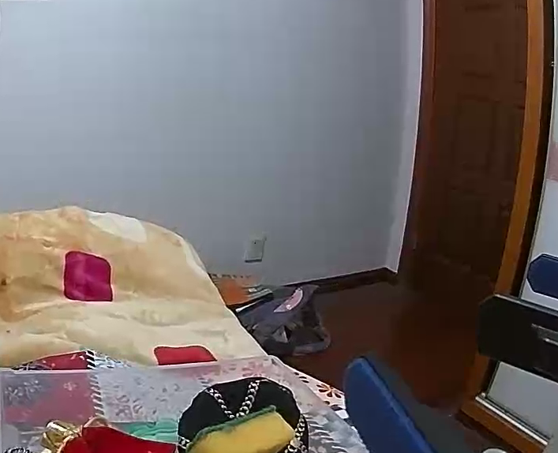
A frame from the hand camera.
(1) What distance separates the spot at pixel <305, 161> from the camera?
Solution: approximately 205.9 cm
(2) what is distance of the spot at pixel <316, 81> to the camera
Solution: approximately 198.7 cm
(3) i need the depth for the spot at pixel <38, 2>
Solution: approximately 127.0 cm
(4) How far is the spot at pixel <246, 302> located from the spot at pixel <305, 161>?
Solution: approximately 73.6 cm
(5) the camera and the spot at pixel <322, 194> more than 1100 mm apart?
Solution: yep
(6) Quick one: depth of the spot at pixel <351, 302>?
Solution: approximately 231.5 cm
